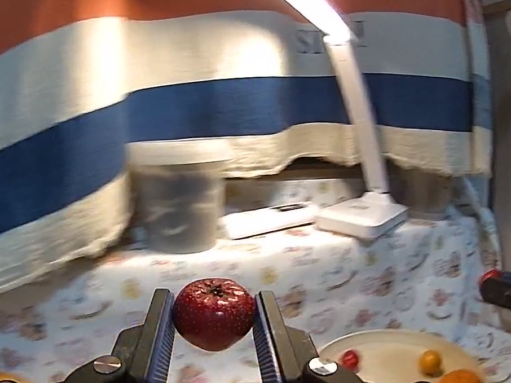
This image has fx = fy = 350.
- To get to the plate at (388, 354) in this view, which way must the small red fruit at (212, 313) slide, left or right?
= right
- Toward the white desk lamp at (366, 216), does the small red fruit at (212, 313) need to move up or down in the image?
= up
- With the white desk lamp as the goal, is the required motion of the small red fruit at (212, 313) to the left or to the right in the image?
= right
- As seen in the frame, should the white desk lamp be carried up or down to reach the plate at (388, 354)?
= down
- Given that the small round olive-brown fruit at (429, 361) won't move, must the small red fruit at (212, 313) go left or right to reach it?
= right
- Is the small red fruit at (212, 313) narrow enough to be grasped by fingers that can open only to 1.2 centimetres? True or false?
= false
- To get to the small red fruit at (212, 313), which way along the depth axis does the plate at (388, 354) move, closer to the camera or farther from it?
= closer
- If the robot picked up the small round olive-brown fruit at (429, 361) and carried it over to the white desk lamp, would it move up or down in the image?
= up
